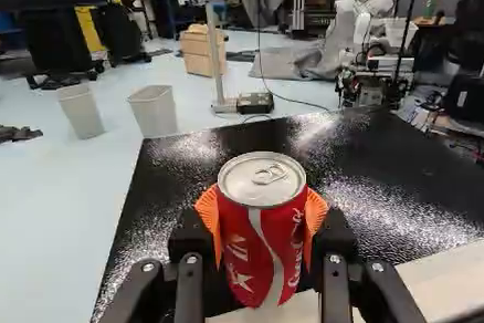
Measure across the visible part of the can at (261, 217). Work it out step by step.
Actual size ≈ 11.2 cm
Endpoints: (261, 152), (261, 304)
Apparent size = 304 − 152 = 152 px
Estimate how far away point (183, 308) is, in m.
0.10
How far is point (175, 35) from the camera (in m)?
6.39
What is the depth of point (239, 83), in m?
3.32
